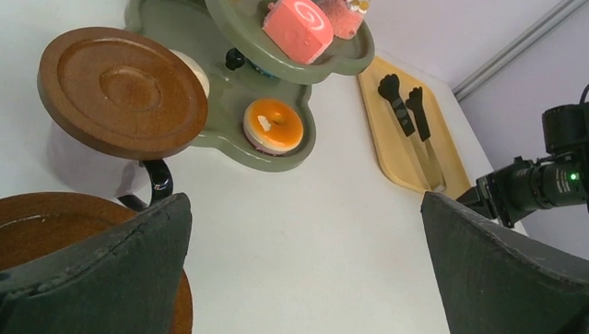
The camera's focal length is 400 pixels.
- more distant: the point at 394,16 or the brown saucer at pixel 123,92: The point at 394,16
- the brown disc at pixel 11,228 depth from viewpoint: 166 millimetres
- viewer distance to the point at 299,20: 335 millimetres
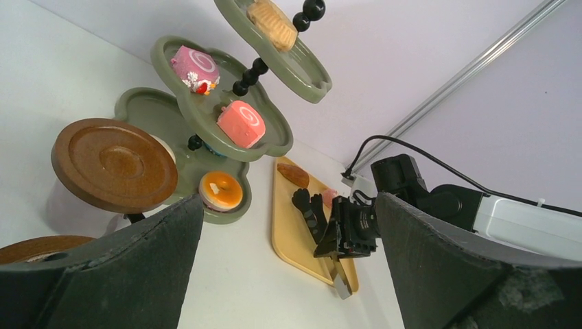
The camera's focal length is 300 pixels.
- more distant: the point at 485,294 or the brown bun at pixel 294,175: The brown bun at pixel 294,175
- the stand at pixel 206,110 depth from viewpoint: 377 millimetres
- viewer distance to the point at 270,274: 456 millimetres
